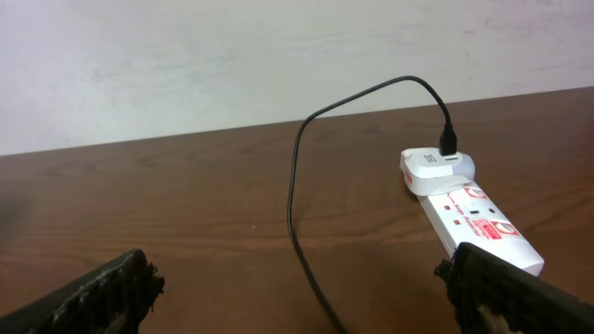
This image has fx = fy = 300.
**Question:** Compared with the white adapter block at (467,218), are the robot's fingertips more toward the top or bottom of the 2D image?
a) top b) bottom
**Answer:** b

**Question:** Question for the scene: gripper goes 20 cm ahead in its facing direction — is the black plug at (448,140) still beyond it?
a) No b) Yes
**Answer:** b

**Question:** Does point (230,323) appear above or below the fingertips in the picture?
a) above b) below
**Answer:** b

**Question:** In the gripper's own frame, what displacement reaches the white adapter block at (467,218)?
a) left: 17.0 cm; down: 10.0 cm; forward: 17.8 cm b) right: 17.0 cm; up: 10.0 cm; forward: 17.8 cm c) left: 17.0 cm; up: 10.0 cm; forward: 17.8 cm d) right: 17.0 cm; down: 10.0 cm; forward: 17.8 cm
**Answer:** d

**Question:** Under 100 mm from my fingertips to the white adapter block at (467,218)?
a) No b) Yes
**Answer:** a

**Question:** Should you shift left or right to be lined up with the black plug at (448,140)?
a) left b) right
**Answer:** b

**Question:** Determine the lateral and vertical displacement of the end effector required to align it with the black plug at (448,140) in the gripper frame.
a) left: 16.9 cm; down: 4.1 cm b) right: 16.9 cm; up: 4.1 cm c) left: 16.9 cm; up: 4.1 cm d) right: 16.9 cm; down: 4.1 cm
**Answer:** d

